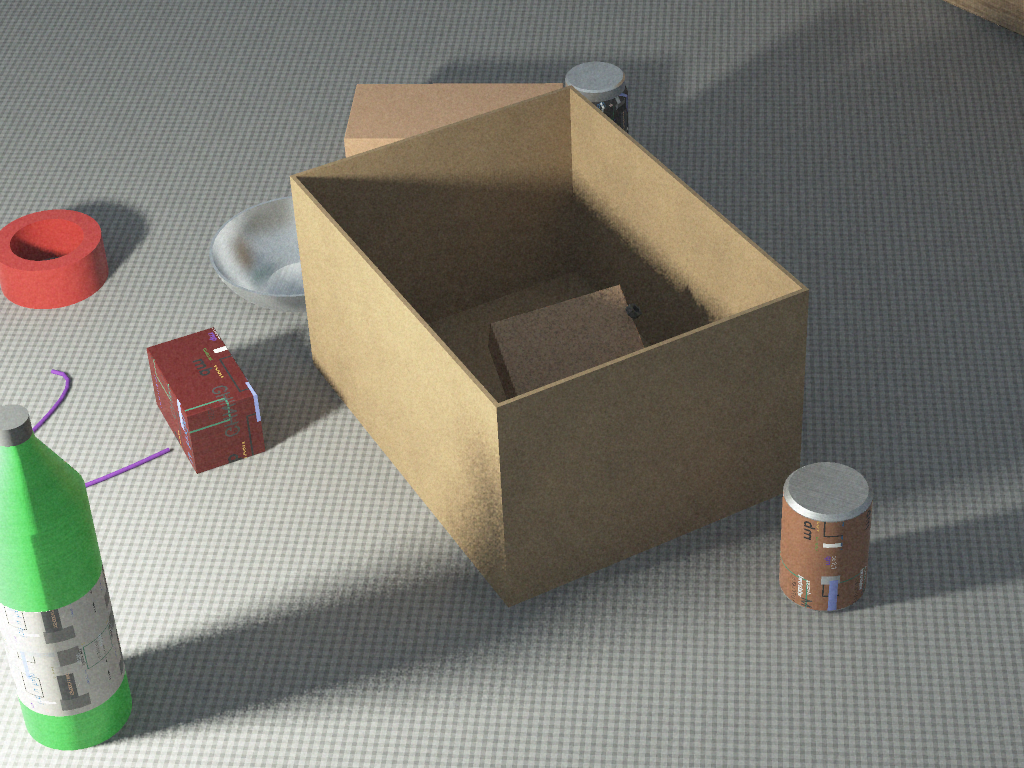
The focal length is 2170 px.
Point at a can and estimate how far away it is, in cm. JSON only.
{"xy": [825, 536], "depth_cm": 177.9}
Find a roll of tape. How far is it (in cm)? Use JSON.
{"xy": [56, 274], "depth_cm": 220.6}
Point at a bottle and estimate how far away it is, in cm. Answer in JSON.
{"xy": [55, 597], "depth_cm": 164.8}
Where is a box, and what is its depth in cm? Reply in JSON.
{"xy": [206, 400], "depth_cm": 198.7}
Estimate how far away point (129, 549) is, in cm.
193.6
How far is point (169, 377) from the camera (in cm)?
201.6
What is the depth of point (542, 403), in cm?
174.4
